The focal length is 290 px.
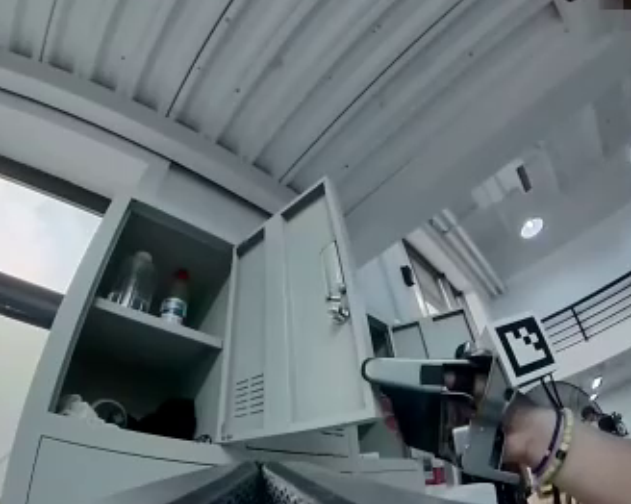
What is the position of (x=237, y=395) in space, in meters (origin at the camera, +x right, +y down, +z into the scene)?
(-0.119, 0.225, 0.407)

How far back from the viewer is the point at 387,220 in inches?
68.87

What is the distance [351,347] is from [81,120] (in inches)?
60.94

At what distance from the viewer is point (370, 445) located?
0.800m

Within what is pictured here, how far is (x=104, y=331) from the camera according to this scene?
435mm

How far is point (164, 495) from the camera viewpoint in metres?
0.055

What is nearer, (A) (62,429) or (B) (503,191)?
(A) (62,429)

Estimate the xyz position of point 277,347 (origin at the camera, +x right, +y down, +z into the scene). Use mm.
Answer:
(-54, 141, 414)

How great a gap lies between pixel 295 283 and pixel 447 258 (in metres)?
5.479

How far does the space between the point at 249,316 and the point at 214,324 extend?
6.42 inches

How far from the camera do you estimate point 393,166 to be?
180.6 cm

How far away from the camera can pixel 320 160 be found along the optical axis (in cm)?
173.3

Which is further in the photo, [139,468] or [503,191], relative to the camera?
[503,191]

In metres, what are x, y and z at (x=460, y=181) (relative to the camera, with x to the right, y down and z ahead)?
(0.790, -0.398, 1.593)

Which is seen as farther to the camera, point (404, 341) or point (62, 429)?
point (404, 341)

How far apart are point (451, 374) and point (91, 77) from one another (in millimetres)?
1801

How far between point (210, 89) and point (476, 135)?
4.384ft

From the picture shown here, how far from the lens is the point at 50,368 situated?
24.5cm

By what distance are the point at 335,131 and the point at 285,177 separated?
1.286ft

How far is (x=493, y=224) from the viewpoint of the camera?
5.294 meters

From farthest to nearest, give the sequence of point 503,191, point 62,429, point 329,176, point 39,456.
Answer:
point 503,191 > point 329,176 > point 62,429 > point 39,456

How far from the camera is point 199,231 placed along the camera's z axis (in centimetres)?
59.5

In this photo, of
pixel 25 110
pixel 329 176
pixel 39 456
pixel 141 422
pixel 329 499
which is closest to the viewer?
pixel 329 499
